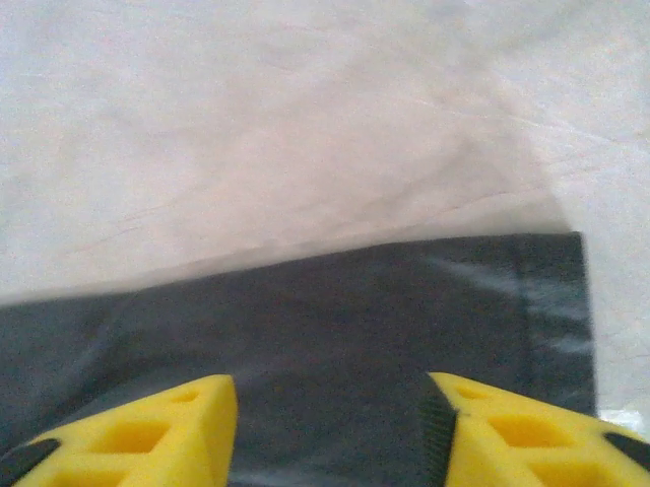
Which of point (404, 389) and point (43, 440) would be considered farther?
point (404, 389)

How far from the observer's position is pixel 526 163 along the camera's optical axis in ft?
0.514

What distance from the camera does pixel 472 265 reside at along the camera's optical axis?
17.1 centimetres

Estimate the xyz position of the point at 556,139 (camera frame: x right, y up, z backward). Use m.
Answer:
(0.090, 0.040, -0.152)

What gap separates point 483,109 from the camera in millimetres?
158

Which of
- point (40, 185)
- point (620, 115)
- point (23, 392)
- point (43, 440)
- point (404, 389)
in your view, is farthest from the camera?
point (23, 392)

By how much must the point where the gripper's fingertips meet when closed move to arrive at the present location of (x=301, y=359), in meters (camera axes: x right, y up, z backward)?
(-0.012, -0.025, -0.116)

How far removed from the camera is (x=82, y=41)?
0.219m

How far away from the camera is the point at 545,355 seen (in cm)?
16.8

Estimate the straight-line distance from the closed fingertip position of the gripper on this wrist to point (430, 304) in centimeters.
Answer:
10.0

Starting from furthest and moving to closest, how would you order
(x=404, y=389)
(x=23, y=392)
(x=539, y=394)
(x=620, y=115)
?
(x=23, y=392) > (x=404, y=389) > (x=539, y=394) > (x=620, y=115)

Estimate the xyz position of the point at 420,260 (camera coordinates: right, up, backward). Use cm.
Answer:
(4.5, -0.7, -17.8)

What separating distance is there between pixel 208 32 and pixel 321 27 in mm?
58

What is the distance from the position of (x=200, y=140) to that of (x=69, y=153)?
0.095 m

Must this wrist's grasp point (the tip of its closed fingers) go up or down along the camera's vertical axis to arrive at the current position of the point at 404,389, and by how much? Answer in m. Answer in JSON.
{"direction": "down", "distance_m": 0.035}

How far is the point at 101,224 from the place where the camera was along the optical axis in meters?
0.239

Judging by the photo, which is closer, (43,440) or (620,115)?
(43,440)

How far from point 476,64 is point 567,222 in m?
0.072

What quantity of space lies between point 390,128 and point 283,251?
0.255ft

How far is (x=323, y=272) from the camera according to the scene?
195 millimetres

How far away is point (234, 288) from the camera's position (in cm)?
21.4

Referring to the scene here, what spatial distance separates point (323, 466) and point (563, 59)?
220 millimetres

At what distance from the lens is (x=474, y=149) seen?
16.2 cm

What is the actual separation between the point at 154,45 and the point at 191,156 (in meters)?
0.060

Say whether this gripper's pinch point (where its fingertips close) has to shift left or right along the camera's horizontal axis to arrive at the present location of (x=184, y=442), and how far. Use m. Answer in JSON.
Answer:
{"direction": "left", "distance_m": 0.023}

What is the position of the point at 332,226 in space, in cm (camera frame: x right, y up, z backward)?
(0.6, 0.9, -18.9)

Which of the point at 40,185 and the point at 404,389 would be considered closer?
the point at 404,389
